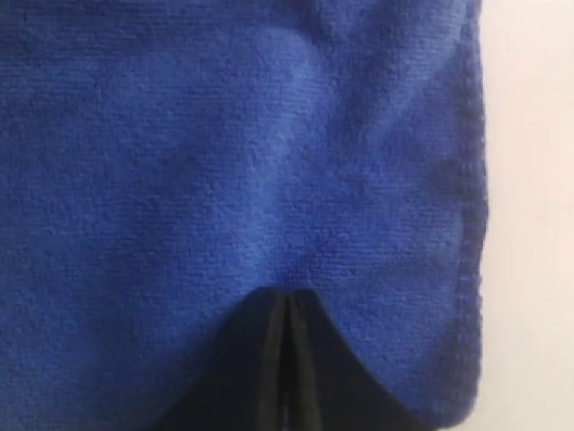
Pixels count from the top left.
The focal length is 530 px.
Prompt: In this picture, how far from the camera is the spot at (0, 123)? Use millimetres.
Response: 107 millimetres.

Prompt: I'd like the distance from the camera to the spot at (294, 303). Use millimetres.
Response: 107 millimetres.

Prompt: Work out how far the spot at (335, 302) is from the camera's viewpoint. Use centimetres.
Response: 12.1 centimetres.

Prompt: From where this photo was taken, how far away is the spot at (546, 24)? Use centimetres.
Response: 12.6 centimetres.

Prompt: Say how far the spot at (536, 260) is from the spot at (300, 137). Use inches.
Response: 2.6 inches.

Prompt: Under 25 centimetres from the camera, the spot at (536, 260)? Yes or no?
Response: Yes.

